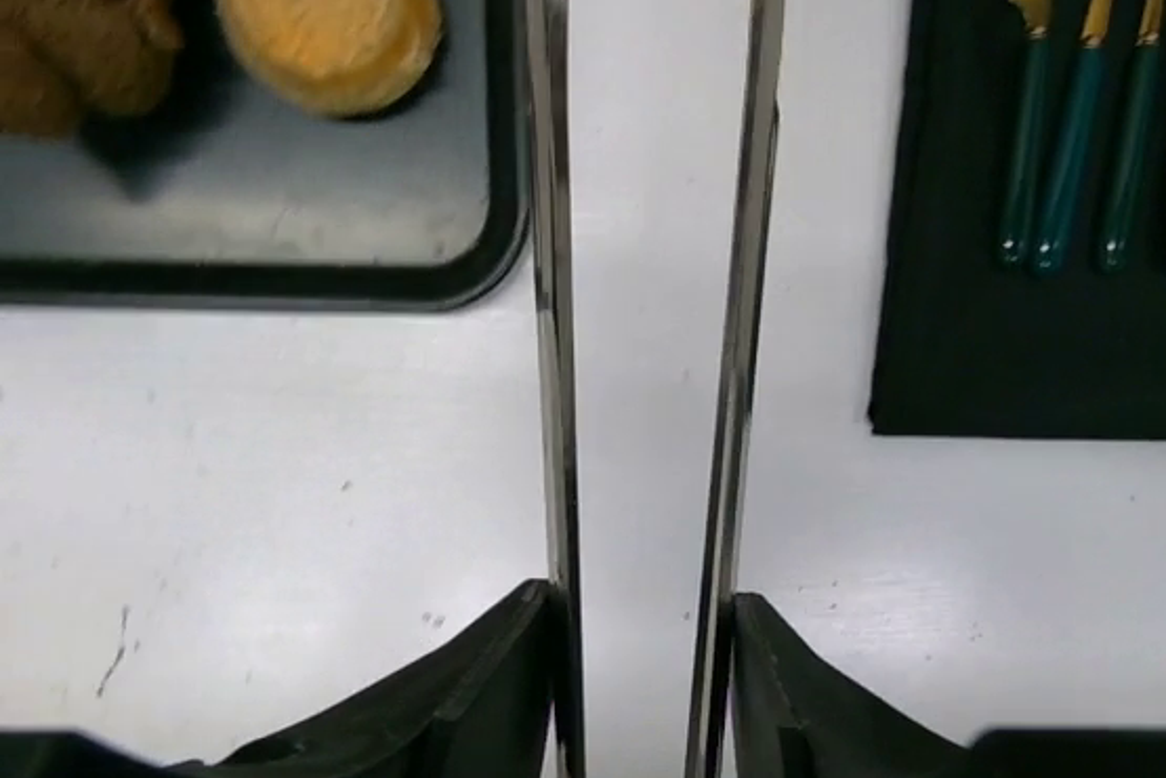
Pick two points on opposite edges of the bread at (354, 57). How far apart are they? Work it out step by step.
True size ≈ 5.8 cm
Edges: (238, 57), (431, 57)
Size in the image = 431 - 238 = 193 px
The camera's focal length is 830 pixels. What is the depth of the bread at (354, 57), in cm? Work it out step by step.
Depth = focal length · true size / size in the image = 830 · 5.8 / 193 = 24.9 cm
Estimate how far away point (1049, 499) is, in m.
0.361
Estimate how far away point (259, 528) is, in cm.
31.6
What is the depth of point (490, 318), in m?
0.308
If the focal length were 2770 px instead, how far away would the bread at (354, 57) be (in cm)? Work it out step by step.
Depth = focal length · true size / size in the image = 2770 · 5.8 / 193 = 83.2 cm
